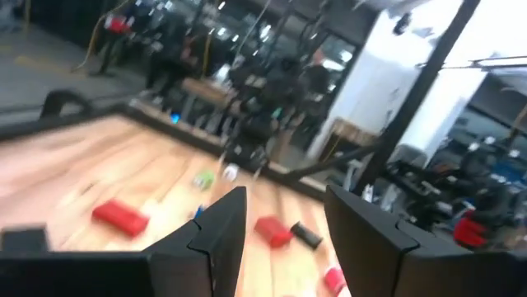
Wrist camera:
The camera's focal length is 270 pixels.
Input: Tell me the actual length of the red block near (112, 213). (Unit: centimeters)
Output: Roughly 7 centimeters
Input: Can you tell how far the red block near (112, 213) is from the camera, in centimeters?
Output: Roughly 36 centimeters
